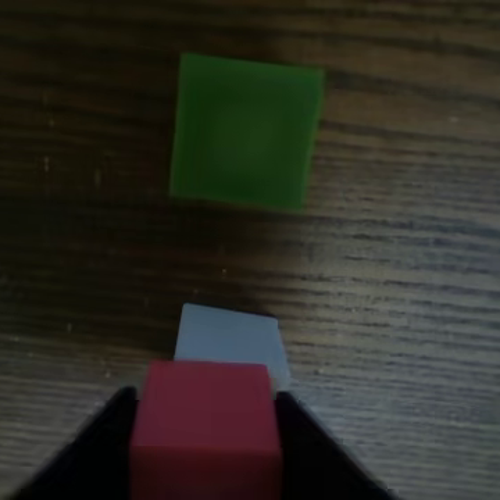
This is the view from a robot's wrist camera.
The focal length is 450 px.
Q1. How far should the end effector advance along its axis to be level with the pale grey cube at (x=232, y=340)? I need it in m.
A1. 0.020 m

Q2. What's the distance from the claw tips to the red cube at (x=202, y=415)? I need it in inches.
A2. 0.7 in

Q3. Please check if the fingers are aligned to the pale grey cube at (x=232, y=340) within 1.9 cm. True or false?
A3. true

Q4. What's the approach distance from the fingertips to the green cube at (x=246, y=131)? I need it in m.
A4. 0.014 m

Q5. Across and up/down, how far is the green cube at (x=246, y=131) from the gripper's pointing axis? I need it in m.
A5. 0.007 m to the right / 0.058 m up

